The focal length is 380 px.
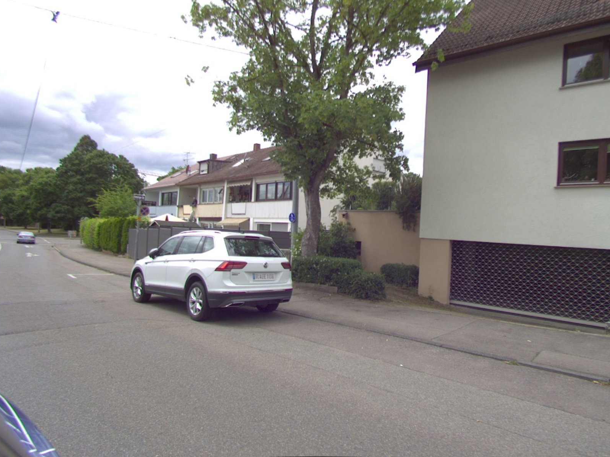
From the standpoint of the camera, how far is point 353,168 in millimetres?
14466

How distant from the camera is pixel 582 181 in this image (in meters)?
10.0

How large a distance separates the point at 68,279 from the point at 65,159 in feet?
255

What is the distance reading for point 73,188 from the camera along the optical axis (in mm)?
73244

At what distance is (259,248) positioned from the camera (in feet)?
26.3

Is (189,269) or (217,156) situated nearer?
(189,269)

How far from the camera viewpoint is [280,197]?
2463 centimetres

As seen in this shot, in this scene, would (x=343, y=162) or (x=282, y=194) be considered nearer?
(x=343, y=162)

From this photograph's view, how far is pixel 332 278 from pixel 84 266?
11.7m

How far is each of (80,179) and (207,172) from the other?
52.7m

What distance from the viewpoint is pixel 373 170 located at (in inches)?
583

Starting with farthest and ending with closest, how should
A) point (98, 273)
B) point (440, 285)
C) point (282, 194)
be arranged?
point (282, 194)
point (98, 273)
point (440, 285)

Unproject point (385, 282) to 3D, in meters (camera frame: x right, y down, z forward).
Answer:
(2.11, 1.37, 9.92)

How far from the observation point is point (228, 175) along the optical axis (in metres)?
28.9

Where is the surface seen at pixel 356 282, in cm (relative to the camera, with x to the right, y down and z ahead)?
(134, 136, 982)

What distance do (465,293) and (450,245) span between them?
2.68 metres

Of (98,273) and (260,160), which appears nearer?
(98,273)

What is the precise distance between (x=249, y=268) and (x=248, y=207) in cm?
2077

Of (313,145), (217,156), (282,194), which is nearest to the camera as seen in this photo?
(313,145)

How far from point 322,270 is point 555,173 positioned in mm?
7051

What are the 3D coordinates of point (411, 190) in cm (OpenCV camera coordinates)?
(409, -144, 1446)

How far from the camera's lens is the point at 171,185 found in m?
38.2

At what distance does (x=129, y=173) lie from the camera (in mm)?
79162
